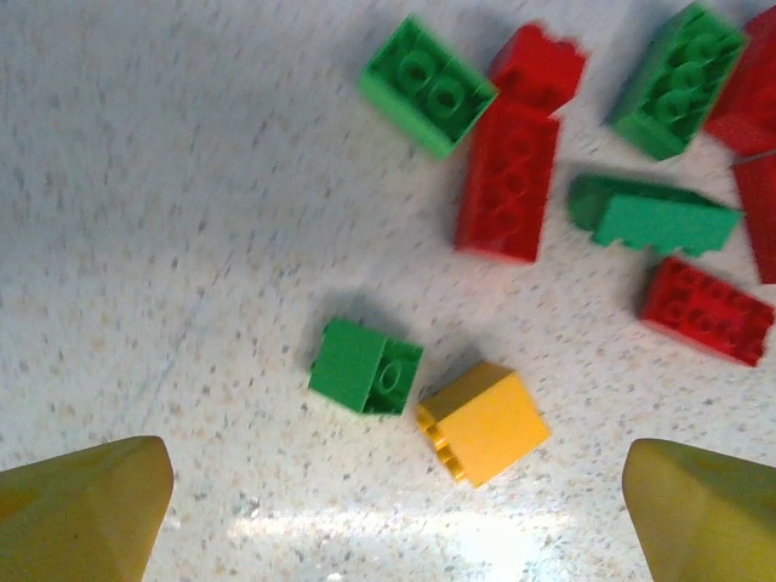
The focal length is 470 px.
Question: If every pixel's x is replaced by the image width minus x, which side of the yellow brick at column 483, row 422 does the green brick at column 364, row 366 land on, right or left?
1. right
2. left
Answer: 1.

Question: For an arm entering from the left edge of the camera's view, which of the yellow brick at column 483, row 422 or the green brick at column 364, row 366 is first in line?
1. the green brick
2. the yellow brick
Answer: 1.

